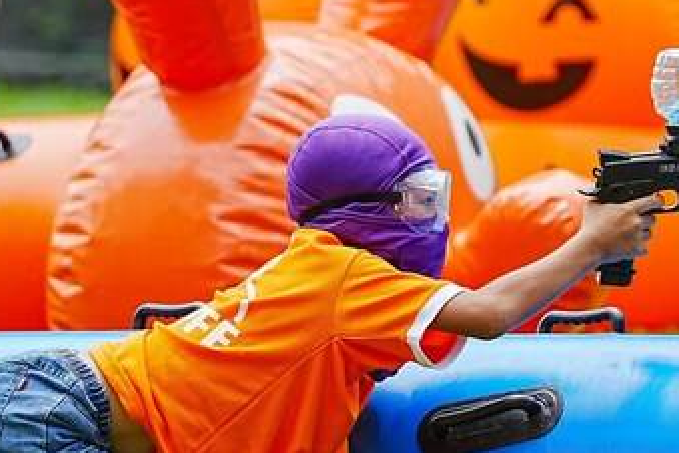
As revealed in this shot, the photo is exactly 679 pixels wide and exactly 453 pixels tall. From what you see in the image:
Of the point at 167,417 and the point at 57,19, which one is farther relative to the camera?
the point at 57,19

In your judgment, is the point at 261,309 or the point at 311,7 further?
the point at 311,7

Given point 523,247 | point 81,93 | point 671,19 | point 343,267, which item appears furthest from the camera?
point 81,93

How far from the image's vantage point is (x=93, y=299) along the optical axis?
7903 mm

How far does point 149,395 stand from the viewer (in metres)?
6.19

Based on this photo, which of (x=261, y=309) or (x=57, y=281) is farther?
(x=57, y=281)

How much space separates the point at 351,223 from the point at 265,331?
0.72 feet

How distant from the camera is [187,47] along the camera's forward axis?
7.84 meters

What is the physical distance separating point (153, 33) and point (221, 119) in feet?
0.66

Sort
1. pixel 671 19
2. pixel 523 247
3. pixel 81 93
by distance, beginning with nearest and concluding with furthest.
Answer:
pixel 523 247 < pixel 671 19 < pixel 81 93

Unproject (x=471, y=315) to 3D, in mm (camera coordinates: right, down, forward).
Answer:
(182, 123, 5935)

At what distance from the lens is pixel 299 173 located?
248 inches

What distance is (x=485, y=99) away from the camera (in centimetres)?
1117

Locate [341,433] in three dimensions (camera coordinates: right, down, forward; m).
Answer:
(0.00, 0.30, 6.27)

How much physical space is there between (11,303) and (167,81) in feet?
3.16

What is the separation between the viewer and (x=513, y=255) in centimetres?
779

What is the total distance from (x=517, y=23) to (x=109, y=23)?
21.8m

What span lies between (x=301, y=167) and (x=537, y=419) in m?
0.51

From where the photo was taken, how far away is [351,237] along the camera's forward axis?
6.23 meters

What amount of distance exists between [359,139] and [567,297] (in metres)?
1.55

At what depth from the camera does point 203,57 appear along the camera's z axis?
25.8 ft

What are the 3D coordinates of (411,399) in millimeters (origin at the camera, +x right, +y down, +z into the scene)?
(110, 263, 6543)

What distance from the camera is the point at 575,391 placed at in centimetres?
640
